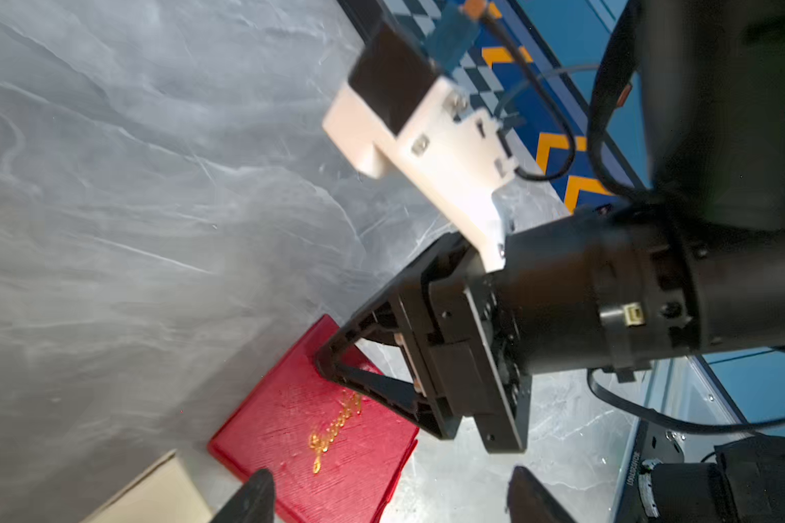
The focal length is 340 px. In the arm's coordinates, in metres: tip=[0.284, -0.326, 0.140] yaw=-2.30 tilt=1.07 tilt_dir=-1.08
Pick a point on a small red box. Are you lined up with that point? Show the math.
Small red box: pixel (334, 485)
Going straight down, the gripper lands at: (294, 488)
Gap right in the image ≈ 0.020 m
Gap up in the image ≈ 0.000 m
Image right, in the arm's axes = (cos(yaw), sin(yaw)) = (cos(-2.30), sin(-2.30)) = (-0.666, -0.746)
Image up, in the arm's axes = (-sin(yaw), cos(yaw)) = (0.746, -0.666)
Move = gap right × image right + gap up × image up = 0.020 × (-0.666, -0.746) + 0.000 × (0.746, -0.666) = (-0.013, -0.015) m
New position = tip + move = (0.284, -0.326) + (-0.013, -0.015) = (0.271, -0.341) m
Distance to move = √((-0.013)² + (-0.015)²) = 0.01985 m
Lined up (within 0.02 m)? 0.01985 < 0.02, so yes
